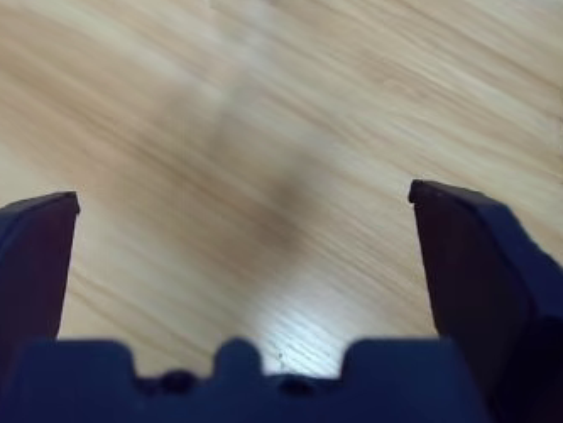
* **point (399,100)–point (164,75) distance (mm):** 131
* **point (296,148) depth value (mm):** 279
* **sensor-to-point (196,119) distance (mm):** 277
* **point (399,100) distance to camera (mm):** 286
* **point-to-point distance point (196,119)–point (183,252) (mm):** 74
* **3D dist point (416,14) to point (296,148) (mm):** 102
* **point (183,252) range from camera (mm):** 268
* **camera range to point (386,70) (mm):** 288
